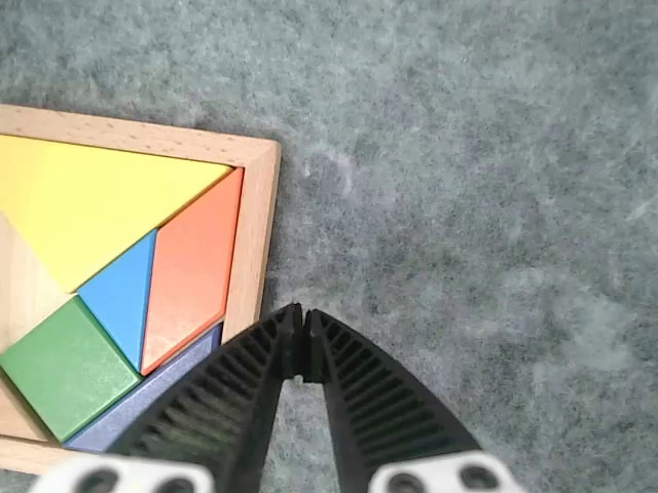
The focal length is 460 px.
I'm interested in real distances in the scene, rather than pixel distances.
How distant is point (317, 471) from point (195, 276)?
0.079 meters

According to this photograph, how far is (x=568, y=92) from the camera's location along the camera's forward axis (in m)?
0.154

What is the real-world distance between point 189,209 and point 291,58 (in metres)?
0.061

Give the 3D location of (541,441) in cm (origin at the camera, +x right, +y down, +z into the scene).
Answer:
(6.8, 6.6, 15.7)

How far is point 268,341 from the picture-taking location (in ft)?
0.375

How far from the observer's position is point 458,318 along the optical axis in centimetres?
15.8

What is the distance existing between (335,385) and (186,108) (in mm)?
109

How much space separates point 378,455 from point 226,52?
0.135m

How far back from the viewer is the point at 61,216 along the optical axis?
0.152m

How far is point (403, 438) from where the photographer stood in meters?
0.084

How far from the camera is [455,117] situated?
0.155 meters

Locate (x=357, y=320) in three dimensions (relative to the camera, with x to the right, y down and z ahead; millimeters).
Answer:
(6, 25, 159)

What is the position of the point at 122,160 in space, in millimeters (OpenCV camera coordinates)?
(-70, -28, 151)

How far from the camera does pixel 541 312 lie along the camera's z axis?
156 mm

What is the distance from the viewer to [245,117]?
15.7 cm

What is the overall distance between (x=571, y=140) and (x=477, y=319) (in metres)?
0.067

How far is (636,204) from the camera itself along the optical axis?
154 mm

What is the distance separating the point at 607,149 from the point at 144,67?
0.157 meters
